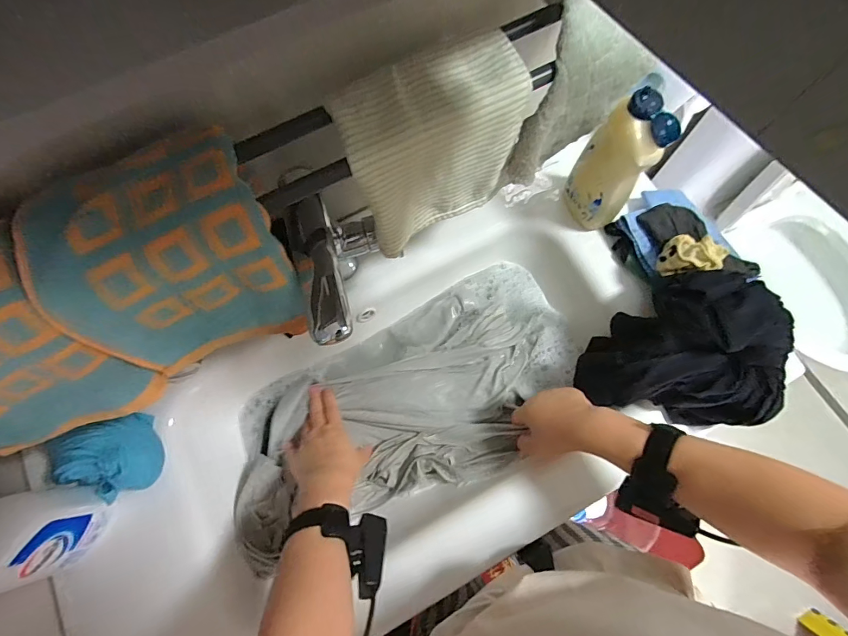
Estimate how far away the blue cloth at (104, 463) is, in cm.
48.1
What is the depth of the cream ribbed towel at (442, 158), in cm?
38.9
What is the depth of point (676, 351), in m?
0.43
